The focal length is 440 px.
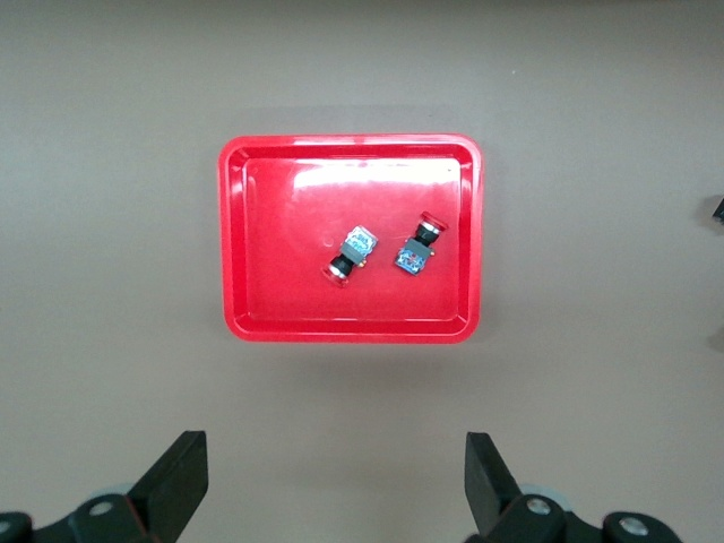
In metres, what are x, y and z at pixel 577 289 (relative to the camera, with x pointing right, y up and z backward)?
(0.282, -0.017, -0.580)

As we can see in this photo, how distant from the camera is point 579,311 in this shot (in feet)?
1.91

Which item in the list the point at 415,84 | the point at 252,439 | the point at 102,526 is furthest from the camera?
the point at 252,439

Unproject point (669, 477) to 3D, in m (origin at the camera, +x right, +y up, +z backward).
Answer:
(0.422, -0.280, -0.605)

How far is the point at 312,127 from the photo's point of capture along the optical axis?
1.870 ft

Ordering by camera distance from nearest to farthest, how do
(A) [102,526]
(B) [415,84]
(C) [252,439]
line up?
(A) [102,526] → (B) [415,84] → (C) [252,439]

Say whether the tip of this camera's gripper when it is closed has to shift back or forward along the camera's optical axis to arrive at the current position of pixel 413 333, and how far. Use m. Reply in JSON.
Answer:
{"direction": "forward", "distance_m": 0.409}

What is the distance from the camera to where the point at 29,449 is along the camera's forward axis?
2.118 feet

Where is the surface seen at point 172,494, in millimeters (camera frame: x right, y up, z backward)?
(-55, -62, -123)

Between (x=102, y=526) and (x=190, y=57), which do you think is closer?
(x=102, y=526)

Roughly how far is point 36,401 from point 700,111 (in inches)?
38.83

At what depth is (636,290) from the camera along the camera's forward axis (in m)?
0.58

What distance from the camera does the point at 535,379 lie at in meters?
0.60

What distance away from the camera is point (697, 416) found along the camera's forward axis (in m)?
0.59

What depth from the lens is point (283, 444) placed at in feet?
2.05

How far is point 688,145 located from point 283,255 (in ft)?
1.77

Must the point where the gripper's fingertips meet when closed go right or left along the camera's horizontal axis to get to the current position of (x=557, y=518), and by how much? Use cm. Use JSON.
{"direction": "right", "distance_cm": 5.5}

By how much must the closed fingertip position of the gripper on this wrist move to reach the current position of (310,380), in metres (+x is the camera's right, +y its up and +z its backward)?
(-0.066, -0.083, -0.448)

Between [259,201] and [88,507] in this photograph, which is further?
[259,201]

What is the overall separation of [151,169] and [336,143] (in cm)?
25.8

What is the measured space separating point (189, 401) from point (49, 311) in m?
0.24

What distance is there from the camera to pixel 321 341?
1.896 feet

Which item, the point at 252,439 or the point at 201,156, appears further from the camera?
the point at 252,439

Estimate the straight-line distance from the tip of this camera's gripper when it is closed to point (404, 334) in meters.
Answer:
0.41

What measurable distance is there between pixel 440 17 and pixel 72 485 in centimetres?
83.7

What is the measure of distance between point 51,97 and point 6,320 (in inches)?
12.57

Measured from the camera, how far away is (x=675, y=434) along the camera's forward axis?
0.60 metres
